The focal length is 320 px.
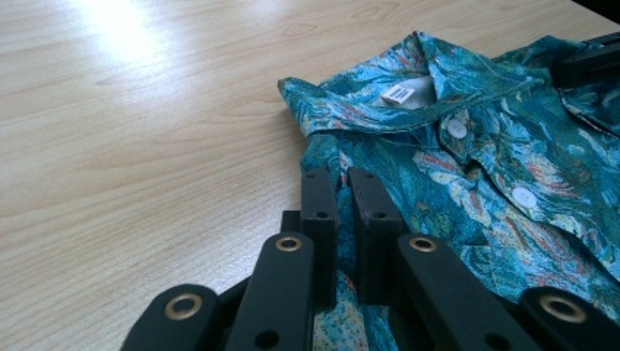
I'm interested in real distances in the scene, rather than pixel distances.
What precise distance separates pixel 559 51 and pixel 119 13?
1.008 feet

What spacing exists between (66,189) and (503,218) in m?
0.20

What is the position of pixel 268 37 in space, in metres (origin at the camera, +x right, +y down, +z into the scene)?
(-0.030, -0.099, 0.226)

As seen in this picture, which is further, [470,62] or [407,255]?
[470,62]

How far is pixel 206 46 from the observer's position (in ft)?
0.69

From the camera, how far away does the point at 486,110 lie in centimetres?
19.8

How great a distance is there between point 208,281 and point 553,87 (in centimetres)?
26.7

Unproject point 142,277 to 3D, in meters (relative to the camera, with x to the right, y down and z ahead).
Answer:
(-0.064, 0.039, 0.120)

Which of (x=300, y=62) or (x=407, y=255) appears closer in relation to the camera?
(x=407, y=255)

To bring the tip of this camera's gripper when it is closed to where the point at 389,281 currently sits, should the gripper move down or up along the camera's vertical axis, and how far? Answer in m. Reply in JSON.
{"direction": "down", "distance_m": 0.019}

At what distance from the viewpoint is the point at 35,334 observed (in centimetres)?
10.5

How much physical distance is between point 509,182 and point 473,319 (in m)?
0.15

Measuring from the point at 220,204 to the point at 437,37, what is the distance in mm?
233

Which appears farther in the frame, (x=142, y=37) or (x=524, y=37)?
(x=524, y=37)

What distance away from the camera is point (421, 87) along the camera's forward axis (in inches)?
7.58

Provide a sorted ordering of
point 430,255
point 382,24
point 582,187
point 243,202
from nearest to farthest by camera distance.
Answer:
point 430,255
point 243,202
point 582,187
point 382,24

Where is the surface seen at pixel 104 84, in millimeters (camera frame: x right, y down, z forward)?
(-114, -51, 175)

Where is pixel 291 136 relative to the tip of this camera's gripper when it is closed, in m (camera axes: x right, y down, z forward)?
(-0.019, -0.029, 0.061)

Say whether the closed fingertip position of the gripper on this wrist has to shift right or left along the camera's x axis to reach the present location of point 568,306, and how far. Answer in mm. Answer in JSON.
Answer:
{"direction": "right", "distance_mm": 36}

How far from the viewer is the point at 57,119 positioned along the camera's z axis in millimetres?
157

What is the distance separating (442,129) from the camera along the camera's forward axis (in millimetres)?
175

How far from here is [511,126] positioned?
19.9 cm

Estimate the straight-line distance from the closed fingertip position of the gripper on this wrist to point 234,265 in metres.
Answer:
0.05

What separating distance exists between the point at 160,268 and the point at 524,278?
14.1 cm

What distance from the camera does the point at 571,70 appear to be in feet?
0.72

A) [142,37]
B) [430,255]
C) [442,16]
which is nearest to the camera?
[430,255]

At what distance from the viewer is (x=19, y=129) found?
0.490 ft
